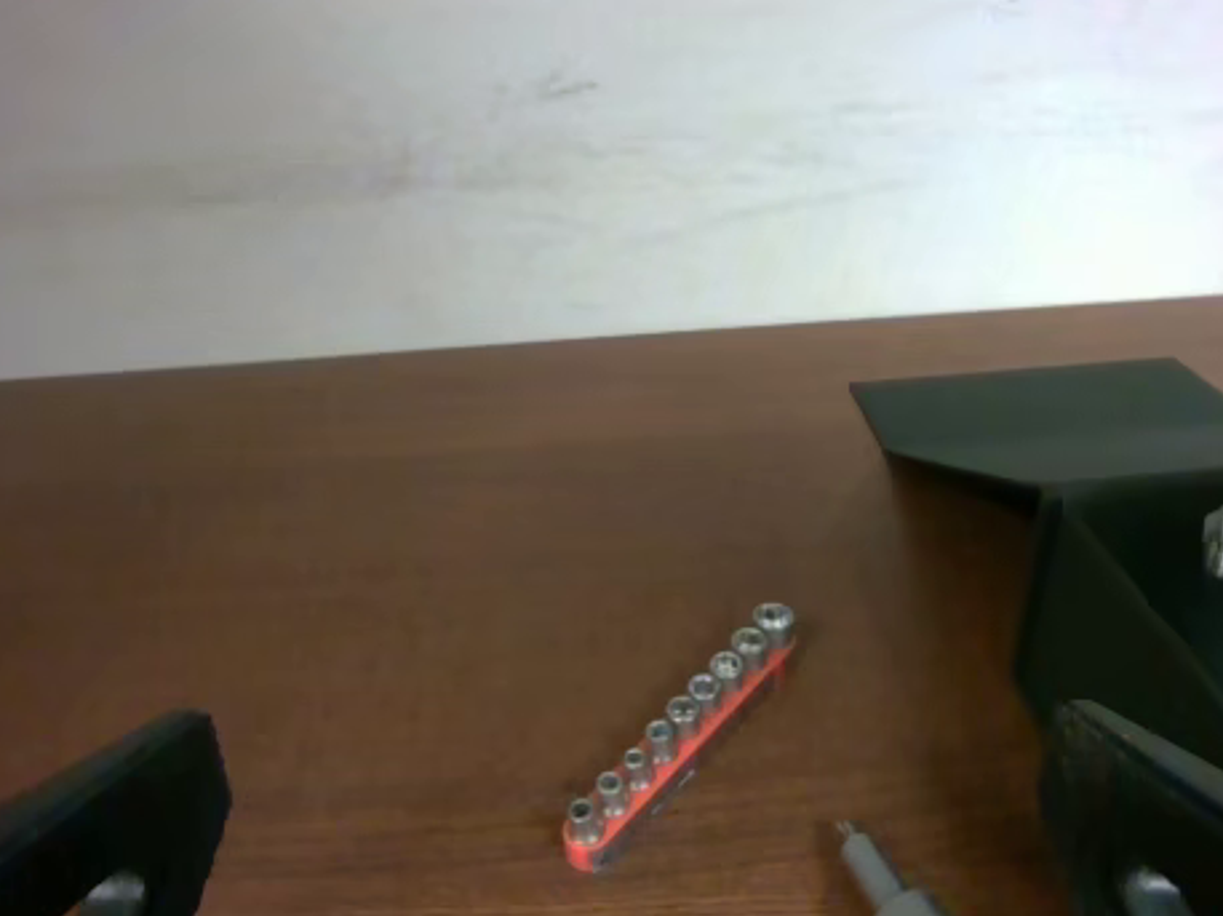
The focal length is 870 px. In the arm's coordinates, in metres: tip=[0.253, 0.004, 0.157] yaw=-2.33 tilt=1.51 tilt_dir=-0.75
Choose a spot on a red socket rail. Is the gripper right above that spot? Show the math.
Red socket rail: at (746, 671)
Where the gripper would land: below the image
Gap right in the image ≈ 0.030 m
Gap up in the image ≈ 0.170 m
Image right, in the arm's axes = (cos(yaw), sin(yaw)) = (cos(-2.33), sin(-2.33)) = (-0.688, -0.725)
Image up, in the arm's axes = (-sin(yaw), cos(yaw)) = (0.725, -0.688)
Move = gap right × image right + gap up × image up = 0.030 × (-0.688, -0.725) + 0.170 × (0.725, -0.688) = (0.103, -0.139) m
Goal = tip + move = (0.253, 0.004) + (0.103, -0.139) = (0.356, -0.135) m
Length of the move = √(0.103² + (-0.139)²) = 0.173 m
Lined up (within 0.02 m)? 0.173 ≥ 0.02, so no
